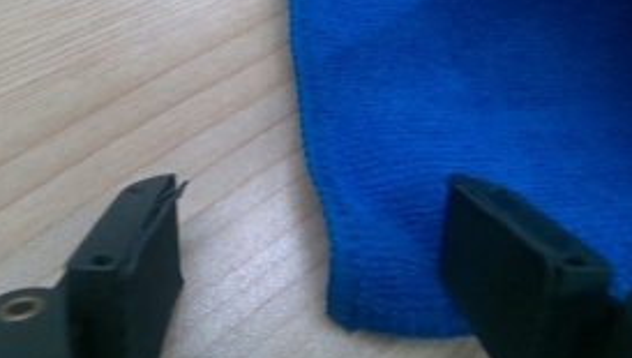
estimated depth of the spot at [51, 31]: 13 centimeters
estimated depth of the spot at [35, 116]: 12 centimeters
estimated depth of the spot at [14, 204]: 11 centimeters
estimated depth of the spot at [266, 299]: 11 centimeters
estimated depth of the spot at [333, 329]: 11 centimeters
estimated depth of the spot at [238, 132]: 13 centimeters
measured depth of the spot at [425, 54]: 14 centimeters
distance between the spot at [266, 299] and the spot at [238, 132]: 4 centimeters
